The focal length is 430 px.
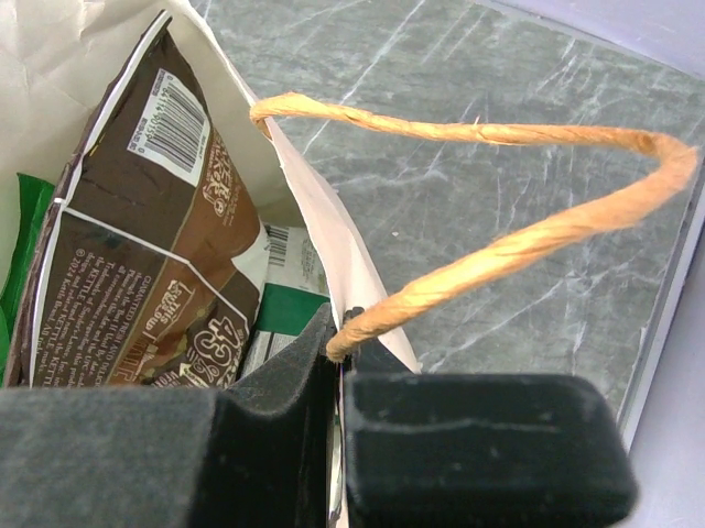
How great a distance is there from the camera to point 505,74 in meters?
0.457

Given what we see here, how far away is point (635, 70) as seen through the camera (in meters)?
0.452

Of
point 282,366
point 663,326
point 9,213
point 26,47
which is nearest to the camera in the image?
point 282,366

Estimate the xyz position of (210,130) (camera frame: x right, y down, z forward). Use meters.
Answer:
(-0.075, -0.065, 0.215)

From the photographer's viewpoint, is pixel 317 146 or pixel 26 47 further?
pixel 317 146

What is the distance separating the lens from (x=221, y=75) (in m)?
0.199

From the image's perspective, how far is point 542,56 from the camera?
18.02 inches

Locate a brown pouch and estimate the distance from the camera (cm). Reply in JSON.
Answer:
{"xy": [143, 242], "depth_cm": 19.7}

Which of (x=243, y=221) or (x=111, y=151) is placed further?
(x=243, y=221)

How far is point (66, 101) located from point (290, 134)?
0.281m

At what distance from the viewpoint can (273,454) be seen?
0.047m

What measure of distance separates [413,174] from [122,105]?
31.3 centimetres

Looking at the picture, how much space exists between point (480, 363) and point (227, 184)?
11.87 inches

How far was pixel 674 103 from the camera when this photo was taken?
0.447m

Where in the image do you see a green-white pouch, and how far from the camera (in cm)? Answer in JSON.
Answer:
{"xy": [281, 303], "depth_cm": 35.8}

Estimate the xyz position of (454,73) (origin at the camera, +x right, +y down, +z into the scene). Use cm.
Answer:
(10.0, -20.0, 45.9)

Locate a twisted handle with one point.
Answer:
[518,241]

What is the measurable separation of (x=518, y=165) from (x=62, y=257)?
1.333 feet

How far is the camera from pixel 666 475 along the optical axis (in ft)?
1.289

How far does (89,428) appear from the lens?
0.104 feet
